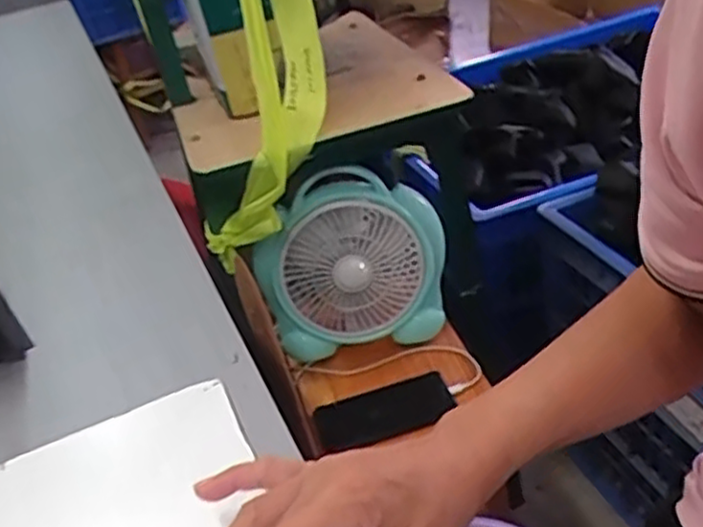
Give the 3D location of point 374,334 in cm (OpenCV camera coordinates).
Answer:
(3.1, 9.4, 98.0)

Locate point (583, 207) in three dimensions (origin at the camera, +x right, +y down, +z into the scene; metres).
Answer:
(0.345, -0.083, 1.105)

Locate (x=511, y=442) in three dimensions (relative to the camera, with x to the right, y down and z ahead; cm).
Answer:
(8.6, 9.6, 40.1)

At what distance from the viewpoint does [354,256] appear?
92.2 cm

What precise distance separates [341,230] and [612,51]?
90.0 centimetres

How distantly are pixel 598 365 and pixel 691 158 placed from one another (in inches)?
6.55

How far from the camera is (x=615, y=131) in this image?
1.412 meters

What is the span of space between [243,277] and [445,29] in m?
1.371

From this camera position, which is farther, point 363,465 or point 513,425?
point 513,425

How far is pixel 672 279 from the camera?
38.7cm

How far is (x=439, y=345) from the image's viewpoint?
38.83 inches

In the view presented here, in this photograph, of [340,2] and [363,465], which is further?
[340,2]

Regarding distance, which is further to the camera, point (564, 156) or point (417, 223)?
point (564, 156)

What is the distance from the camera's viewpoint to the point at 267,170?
0.830 meters

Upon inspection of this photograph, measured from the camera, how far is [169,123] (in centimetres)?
279.3

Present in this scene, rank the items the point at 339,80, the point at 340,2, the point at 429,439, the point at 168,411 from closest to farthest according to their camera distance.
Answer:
1. the point at 429,439
2. the point at 168,411
3. the point at 339,80
4. the point at 340,2

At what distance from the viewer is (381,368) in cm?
95.8

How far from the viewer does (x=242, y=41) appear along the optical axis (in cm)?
87.3

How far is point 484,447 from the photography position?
39.3cm

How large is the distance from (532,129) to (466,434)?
3.593 feet

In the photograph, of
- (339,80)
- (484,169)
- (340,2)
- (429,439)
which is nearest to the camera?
(429,439)

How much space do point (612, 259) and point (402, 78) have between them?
0.413m

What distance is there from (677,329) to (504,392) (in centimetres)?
11.6
